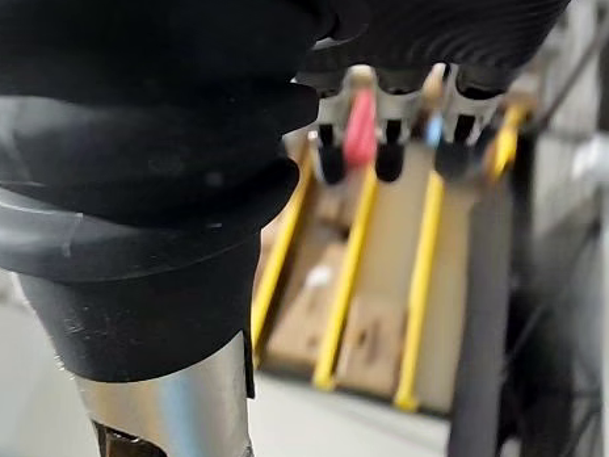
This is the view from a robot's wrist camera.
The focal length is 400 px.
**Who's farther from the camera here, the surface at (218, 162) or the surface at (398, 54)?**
I'd go with the surface at (398, 54).

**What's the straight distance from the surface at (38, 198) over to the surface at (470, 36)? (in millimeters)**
Best guess: 72 millimetres.

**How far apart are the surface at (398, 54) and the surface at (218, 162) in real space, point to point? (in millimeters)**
About 46 millimetres apart.

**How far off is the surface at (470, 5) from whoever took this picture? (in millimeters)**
I'd say 60 millimetres.

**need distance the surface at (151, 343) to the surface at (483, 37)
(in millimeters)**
roughly 76 millimetres

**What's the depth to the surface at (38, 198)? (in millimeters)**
Maybe 52 millimetres.

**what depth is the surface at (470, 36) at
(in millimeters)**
The depth is 69 millimetres.

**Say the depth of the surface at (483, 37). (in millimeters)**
I'd estimate 69 millimetres.

